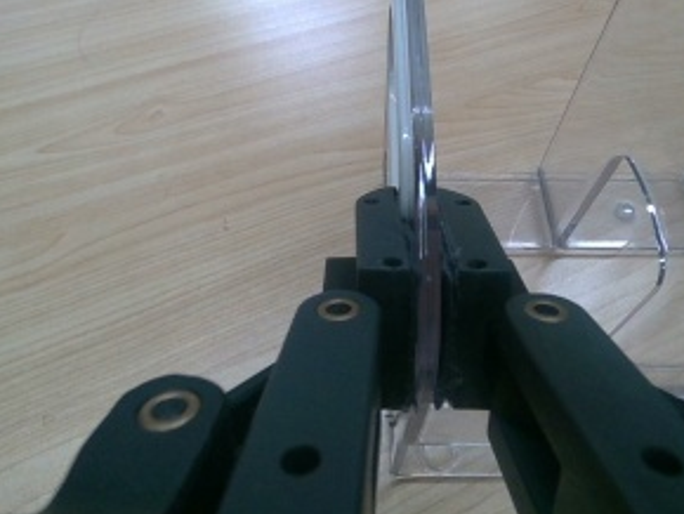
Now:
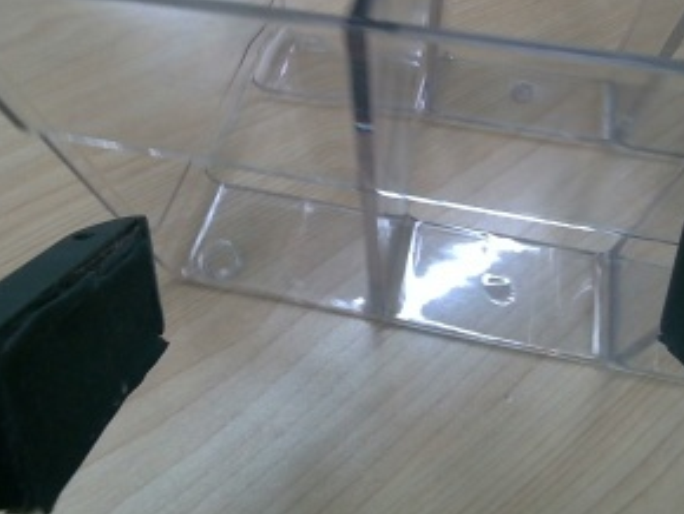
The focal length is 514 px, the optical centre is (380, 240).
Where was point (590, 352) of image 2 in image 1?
out of view
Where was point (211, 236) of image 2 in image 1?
hidden
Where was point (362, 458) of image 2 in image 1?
hidden
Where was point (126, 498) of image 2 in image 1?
hidden
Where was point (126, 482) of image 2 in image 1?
hidden
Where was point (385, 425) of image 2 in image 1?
hidden
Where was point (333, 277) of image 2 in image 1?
hidden
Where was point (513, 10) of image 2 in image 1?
[674, 98]
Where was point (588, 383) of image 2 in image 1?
out of view
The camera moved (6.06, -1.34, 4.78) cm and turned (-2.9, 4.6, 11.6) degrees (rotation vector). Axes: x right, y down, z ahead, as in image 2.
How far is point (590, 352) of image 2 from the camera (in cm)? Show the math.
In image 1: out of view, so can't triangulate
Depth by eye ≈ 17.3 cm
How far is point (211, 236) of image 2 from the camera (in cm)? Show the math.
In image 1: hidden, so can't triangulate
Depth by eye ≈ 19.8 cm
